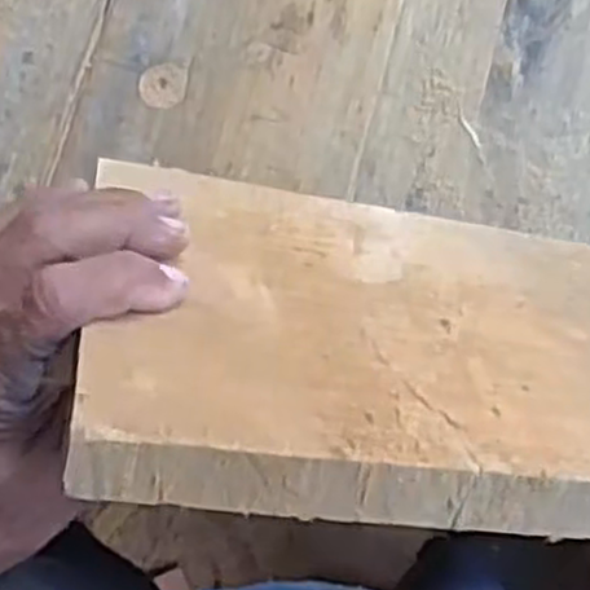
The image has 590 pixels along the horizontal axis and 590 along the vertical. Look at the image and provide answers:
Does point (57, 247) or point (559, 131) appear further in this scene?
point (559, 131)

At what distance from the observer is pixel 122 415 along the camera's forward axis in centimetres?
25.5

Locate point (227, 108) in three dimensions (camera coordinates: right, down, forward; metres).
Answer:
(-0.050, -0.138, 0.707)

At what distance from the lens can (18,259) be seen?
0.308 meters

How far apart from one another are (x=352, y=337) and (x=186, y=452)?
8.9cm

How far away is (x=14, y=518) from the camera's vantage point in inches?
12.59

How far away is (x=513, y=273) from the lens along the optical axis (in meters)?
0.413

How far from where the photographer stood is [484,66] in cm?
70.5

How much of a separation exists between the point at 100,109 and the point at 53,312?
0.456m

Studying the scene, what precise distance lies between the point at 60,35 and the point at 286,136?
0.621 ft

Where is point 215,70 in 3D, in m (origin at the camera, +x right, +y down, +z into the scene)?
(-0.059, -0.168, 0.712)

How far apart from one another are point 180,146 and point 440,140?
0.190 metres

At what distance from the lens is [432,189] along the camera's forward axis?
692mm

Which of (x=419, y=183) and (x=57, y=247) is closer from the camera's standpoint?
(x=57, y=247)

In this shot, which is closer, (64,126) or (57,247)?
(57,247)

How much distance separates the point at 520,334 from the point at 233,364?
12.1 cm

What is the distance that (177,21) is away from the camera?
719 mm

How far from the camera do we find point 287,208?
1.376 feet

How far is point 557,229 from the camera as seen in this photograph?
0.688 meters

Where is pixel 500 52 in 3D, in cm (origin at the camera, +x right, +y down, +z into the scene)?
(15.4, -18.2, 70.7)
